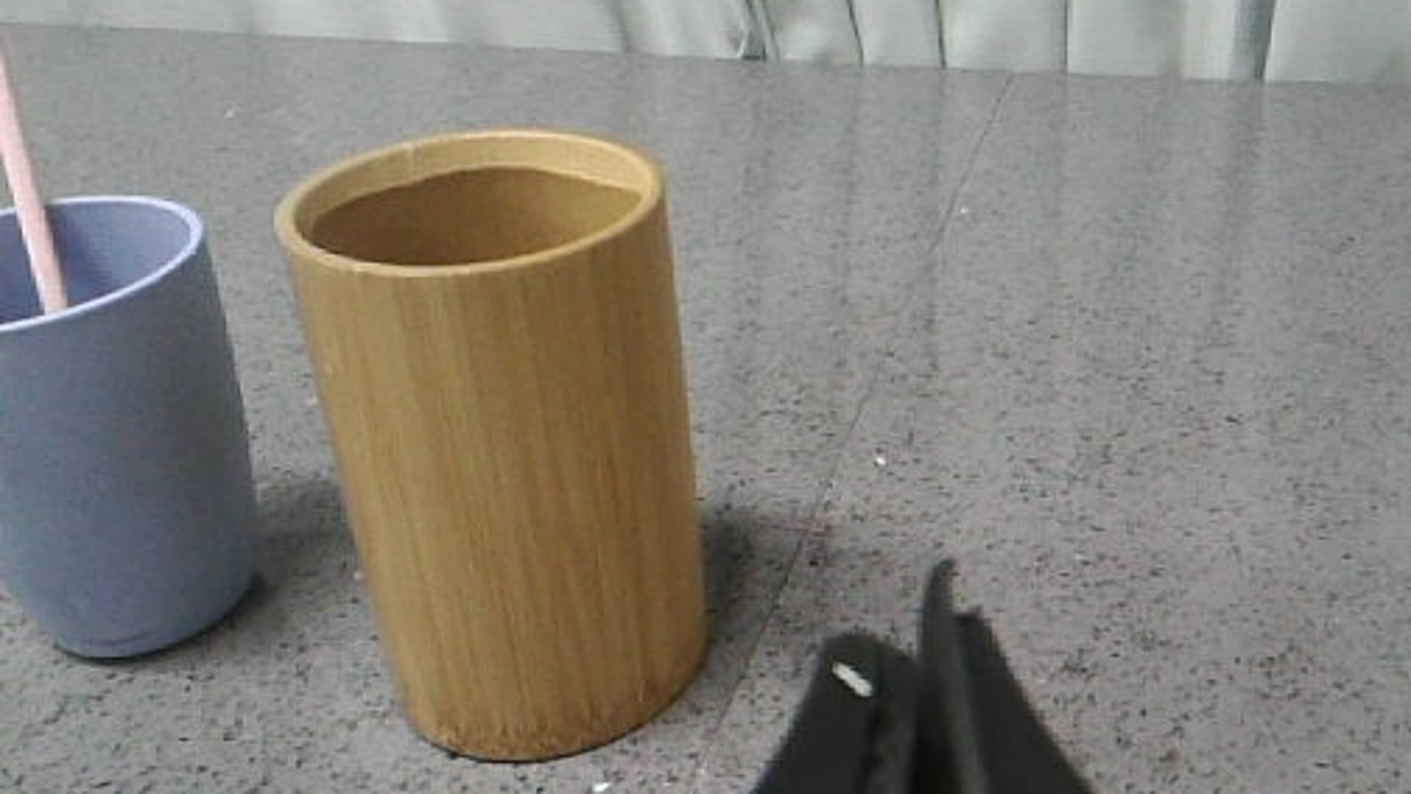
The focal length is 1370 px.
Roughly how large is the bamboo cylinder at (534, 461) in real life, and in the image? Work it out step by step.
Physical span: about 15.1 cm
Opposite edges: (453, 136), (604, 741)
Span in the image = sqrt((604 - 453)^2 + (741 - 136)^2) = 624 px
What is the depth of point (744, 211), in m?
0.619
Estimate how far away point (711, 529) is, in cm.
41.0
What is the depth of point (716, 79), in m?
0.780
